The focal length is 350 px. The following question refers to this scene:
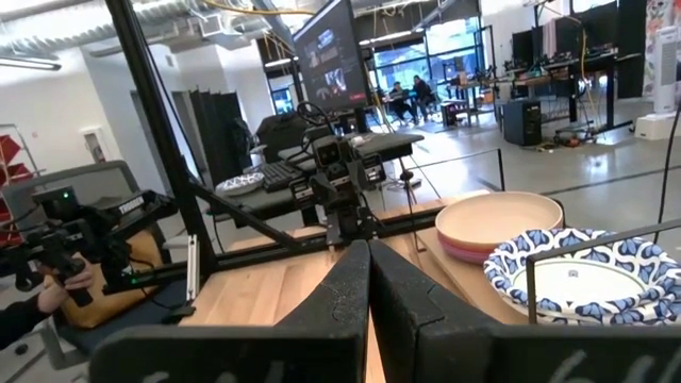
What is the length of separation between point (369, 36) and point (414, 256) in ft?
17.865

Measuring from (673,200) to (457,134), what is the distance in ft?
10.762

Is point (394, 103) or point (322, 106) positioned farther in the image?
point (394, 103)

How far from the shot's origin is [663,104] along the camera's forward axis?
3890 millimetres

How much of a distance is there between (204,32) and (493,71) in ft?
14.334

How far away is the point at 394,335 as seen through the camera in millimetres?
74

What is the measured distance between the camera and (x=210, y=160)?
18.018 feet

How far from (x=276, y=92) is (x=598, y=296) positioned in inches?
223.14

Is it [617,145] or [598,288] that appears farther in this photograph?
[617,145]

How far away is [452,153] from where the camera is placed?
15.611 feet

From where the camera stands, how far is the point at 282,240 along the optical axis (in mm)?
836

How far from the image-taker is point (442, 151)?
194.63 inches

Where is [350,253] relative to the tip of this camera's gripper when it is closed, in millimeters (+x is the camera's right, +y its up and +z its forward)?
(-7, 3, -16)

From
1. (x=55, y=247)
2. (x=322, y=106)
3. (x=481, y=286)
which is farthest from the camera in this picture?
(x=322, y=106)

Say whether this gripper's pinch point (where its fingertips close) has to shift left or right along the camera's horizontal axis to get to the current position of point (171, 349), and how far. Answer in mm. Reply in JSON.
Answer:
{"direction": "left", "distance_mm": 28}

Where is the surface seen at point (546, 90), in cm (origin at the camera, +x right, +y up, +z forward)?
(307.4, 153.4, 508.3)

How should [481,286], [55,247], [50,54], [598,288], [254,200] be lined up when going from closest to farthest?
[598,288] < [481,286] < [55,247] < [254,200] < [50,54]

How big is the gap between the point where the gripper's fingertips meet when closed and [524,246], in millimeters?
448

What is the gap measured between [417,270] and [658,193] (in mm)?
3587

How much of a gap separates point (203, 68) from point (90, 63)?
1.520 metres

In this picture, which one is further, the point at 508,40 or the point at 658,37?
the point at 508,40

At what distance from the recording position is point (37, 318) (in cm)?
75.6

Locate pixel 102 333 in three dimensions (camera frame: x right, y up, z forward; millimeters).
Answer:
(-842, -495, 1221)

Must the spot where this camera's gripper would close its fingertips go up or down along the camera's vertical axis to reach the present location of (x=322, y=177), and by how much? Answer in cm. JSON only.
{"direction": "up", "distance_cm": 5.1}

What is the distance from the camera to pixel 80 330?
1269 mm

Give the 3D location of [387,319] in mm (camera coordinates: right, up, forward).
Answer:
(11, -29, 80)

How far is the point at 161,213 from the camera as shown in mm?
1032
